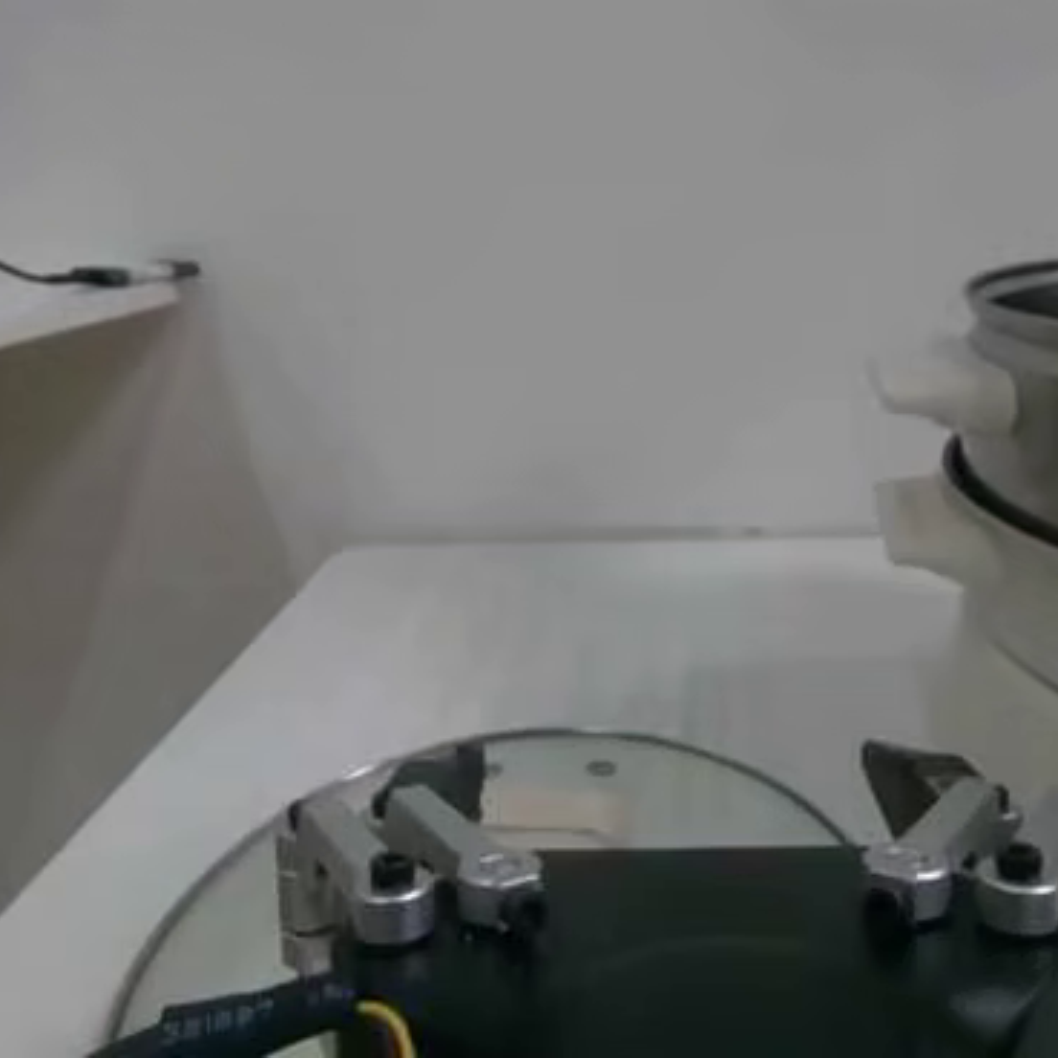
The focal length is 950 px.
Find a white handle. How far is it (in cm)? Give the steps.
Pixel: (947, 386)
Opposite edges: (875, 385), (1013, 385)
Span in the image = 1013 − 875 = 138 px
Actual span ≈ 4.7 cm
Depth = focal length × actual span ÷ span in the image = 950 × 4.7 ÷ 138 = 32.4 cm
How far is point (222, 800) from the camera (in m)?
0.450
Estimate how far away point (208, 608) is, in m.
0.774
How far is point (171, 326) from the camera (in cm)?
69.6
